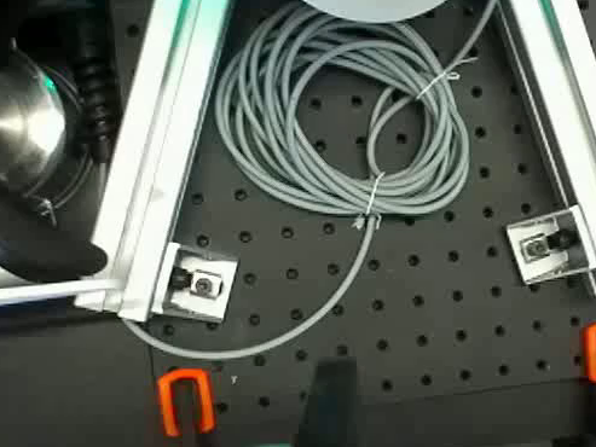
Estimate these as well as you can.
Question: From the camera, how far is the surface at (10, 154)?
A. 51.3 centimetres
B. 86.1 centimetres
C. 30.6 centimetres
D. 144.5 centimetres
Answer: A

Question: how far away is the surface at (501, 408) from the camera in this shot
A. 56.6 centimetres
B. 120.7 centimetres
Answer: A

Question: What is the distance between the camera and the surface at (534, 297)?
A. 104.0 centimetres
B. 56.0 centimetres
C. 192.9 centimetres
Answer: B

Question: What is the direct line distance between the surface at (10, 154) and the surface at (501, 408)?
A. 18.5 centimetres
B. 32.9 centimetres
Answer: B

